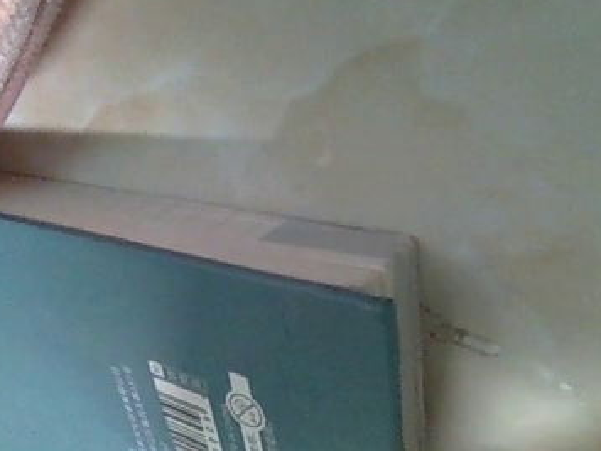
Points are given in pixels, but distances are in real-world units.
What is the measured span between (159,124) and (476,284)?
0.044 metres

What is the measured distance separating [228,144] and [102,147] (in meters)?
0.024

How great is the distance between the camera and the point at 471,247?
6.8cm

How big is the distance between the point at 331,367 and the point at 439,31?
0.109 ft

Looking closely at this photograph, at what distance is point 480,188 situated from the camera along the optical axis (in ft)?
0.213

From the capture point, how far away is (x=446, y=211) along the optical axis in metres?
0.068

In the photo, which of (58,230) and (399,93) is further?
(58,230)

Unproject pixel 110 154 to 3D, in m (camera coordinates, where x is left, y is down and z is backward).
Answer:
(0.027, -0.010, -0.095)

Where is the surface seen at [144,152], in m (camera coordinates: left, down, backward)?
(0.021, -0.010, -0.090)

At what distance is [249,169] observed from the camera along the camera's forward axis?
0.081m

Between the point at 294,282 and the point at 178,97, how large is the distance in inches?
1.18

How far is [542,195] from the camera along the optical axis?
62 mm

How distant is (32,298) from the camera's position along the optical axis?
100 millimetres

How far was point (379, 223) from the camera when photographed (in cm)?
7.3

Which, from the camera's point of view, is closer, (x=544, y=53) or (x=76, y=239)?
(x=544, y=53)

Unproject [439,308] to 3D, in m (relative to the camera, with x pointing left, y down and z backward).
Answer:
(-0.015, 0.009, -0.074)

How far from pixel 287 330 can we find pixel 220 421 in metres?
0.022

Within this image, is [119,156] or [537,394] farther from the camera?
[119,156]

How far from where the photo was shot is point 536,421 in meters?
0.073

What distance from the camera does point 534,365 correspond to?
7.0 centimetres
